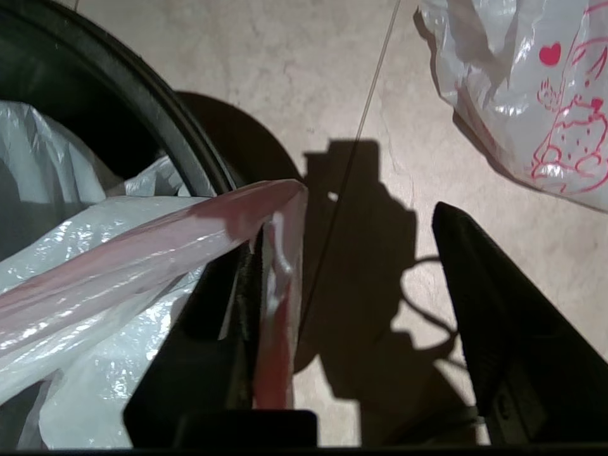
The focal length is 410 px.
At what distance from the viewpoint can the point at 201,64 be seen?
0.398 meters

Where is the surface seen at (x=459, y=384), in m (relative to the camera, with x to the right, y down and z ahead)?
(0.150, 0.151, 0.387)

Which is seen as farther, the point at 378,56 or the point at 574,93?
the point at 378,56

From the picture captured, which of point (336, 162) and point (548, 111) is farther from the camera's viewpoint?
point (336, 162)

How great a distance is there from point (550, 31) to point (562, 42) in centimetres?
1.0

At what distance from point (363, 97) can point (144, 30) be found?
0.223 meters

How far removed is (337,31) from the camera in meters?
0.377

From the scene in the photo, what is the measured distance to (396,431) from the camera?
39.5 centimetres

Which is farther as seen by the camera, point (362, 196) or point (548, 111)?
point (362, 196)

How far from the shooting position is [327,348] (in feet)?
1.313

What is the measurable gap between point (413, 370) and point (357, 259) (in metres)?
0.121

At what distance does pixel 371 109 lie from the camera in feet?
1.265

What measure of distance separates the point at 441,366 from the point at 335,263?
0.466ft

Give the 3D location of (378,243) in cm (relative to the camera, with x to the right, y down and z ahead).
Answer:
(7.1, 1.5, 39.0)

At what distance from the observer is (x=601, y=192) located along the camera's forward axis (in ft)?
1.020

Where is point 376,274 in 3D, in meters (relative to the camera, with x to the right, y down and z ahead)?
(0.070, 0.045, 0.391)

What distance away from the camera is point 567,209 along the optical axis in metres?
0.372

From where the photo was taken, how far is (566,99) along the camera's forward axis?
27.0 centimetres

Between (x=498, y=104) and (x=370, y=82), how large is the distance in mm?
140

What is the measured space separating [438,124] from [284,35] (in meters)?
0.167

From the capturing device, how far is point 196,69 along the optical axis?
0.399 m
